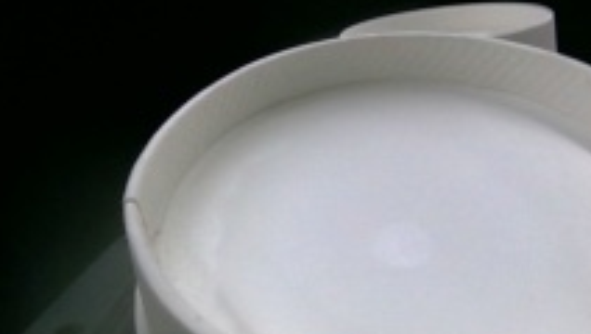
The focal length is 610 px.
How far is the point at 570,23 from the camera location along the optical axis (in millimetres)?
1159

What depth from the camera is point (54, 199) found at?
119.7 centimetres

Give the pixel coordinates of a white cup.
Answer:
(413, 232)

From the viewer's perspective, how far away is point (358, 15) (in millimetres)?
1343

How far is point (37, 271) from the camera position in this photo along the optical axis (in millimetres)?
1221

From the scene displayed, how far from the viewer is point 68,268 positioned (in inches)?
49.02

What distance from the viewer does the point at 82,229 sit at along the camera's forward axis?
1.232 metres

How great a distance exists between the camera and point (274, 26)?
4.193 feet

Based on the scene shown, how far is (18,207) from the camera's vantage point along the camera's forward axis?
1176mm
